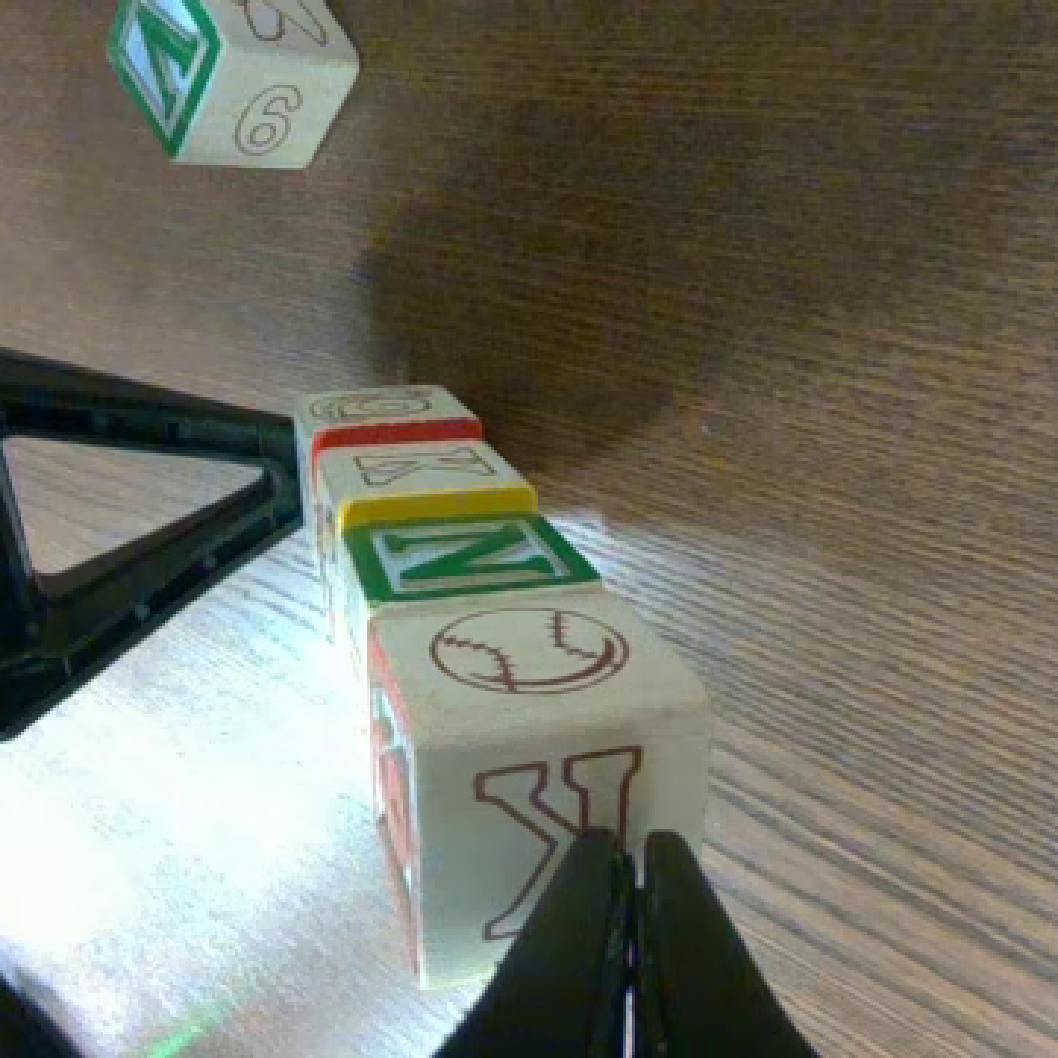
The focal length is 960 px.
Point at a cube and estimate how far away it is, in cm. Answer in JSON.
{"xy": [236, 69], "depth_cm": 17.2}
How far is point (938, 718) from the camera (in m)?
0.150
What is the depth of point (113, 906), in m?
0.388
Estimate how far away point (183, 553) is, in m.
0.183
